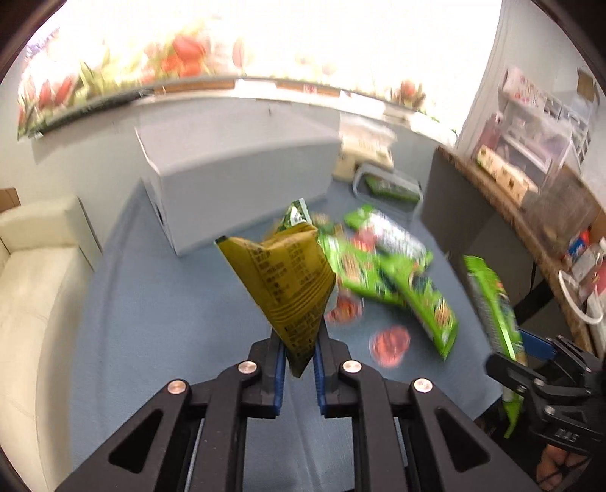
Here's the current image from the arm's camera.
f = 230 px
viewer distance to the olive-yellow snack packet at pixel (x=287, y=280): 7.7 cm
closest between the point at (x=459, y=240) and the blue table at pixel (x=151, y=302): the blue table at pixel (x=151, y=302)
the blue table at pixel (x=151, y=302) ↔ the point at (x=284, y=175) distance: 24.0 cm
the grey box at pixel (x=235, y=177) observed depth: 25.6 cm
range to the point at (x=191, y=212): 24.6 cm
